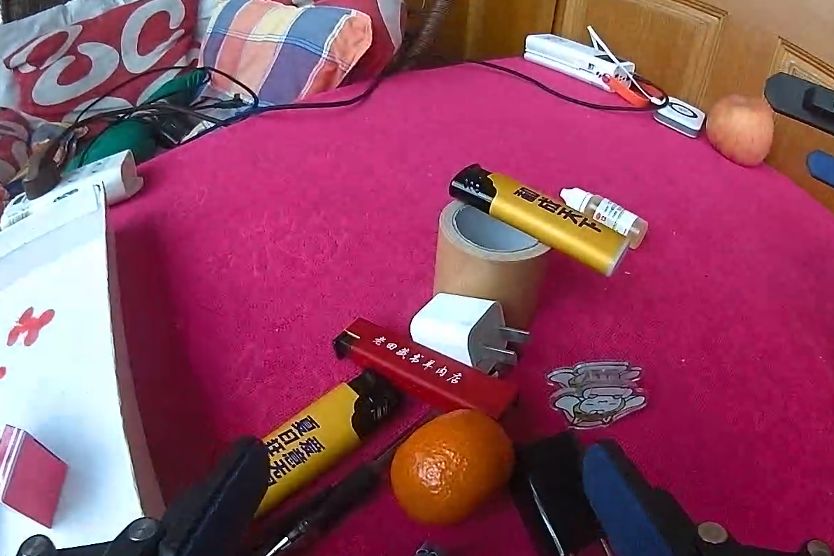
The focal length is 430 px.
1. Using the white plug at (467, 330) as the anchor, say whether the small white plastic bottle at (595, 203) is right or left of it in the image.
right
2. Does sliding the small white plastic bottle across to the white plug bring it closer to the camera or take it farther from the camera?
closer
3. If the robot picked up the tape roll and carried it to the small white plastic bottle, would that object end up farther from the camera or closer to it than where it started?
farther
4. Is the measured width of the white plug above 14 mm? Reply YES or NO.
YES
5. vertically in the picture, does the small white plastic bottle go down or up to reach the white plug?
down
